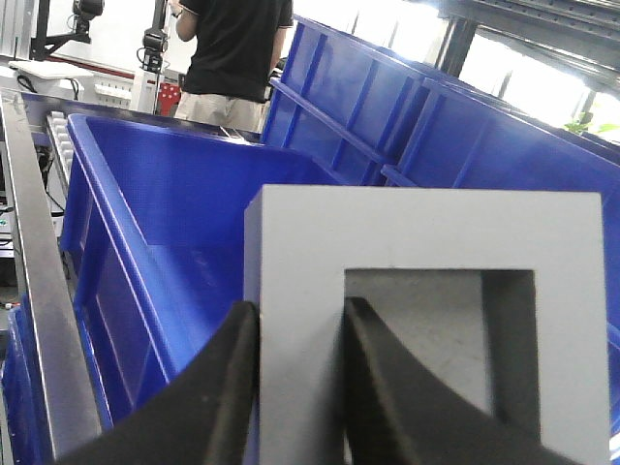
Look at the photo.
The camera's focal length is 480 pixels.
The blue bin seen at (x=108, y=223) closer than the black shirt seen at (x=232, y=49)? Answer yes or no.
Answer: yes
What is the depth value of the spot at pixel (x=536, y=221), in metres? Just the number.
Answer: 0.112
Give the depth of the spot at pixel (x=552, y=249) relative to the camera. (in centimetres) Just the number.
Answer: 11.2
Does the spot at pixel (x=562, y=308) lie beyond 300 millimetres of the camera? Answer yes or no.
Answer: no
